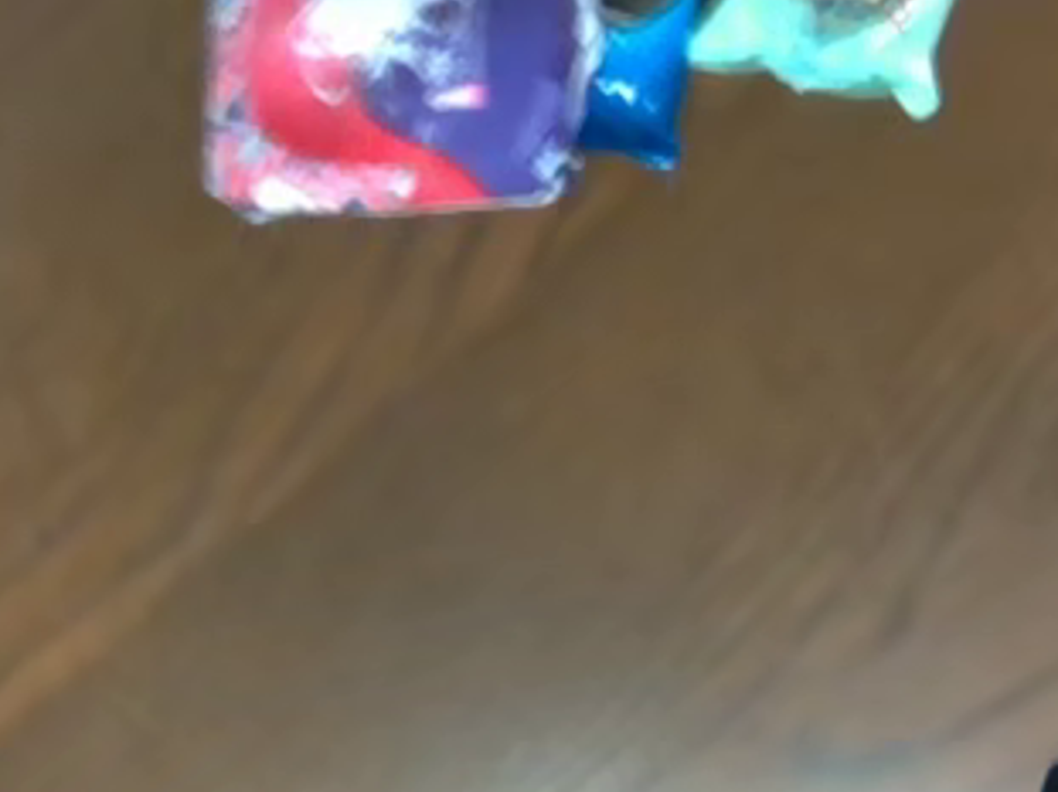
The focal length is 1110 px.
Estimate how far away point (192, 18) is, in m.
0.41
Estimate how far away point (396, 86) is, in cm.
32.5
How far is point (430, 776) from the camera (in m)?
0.41
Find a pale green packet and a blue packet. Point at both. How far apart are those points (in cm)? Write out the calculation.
Pale green packet: at (838, 42), depth ≈ 34.7 cm
Blue packet: at (620, 113), depth ≈ 36.2 cm
Gap in the image plane ≈ 6.9 cm
Depth gap = 36.2 - 34.7 = 1.5 cm
Total distance = sqrt(gap in the image plane^2 + depth gap^2) = sqrt(6.9^2 + 1.5^2) = 7.1 cm
